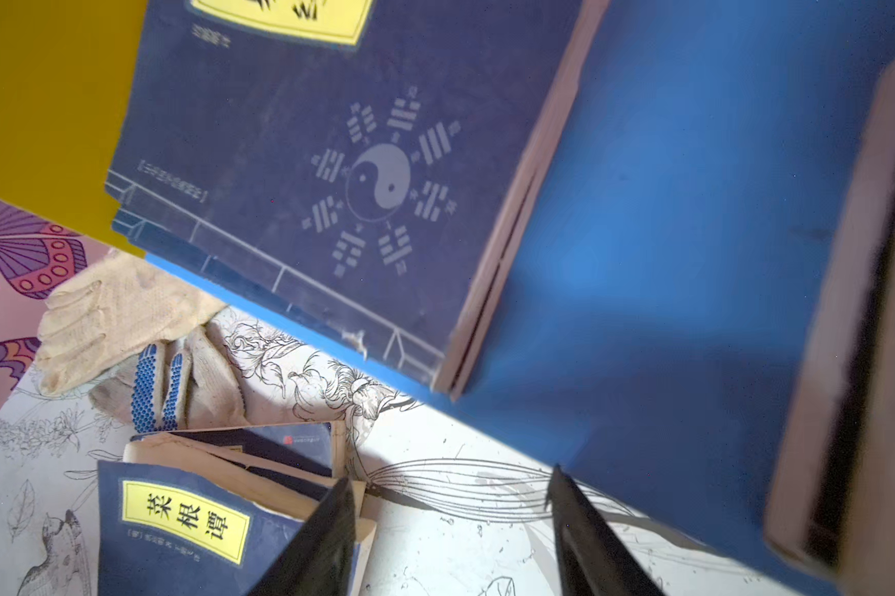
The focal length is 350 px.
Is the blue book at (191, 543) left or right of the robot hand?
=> left
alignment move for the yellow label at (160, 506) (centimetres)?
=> left 19.6 centimetres and down 13.7 centimetres
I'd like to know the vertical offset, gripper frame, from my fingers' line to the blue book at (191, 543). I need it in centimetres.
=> down 15.6 centimetres
